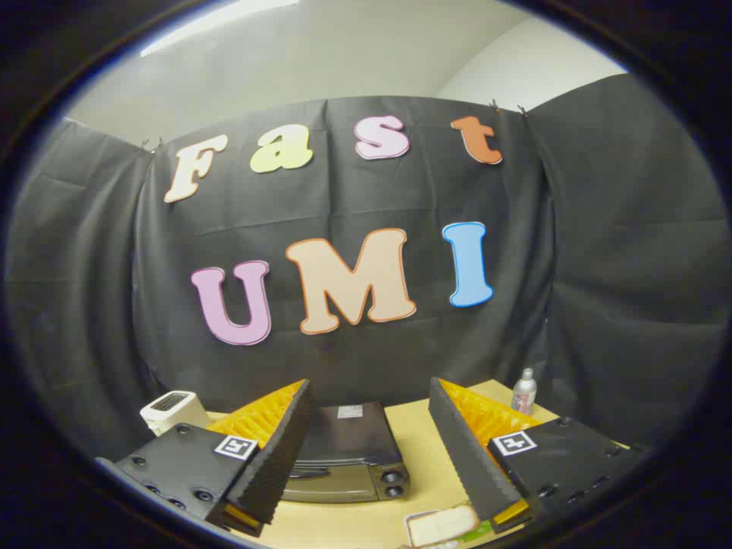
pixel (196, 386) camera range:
27 inches
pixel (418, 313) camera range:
29 inches
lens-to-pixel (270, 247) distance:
28 inches
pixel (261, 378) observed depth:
28 inches
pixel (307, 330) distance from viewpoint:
28 inches
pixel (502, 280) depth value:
31 inches
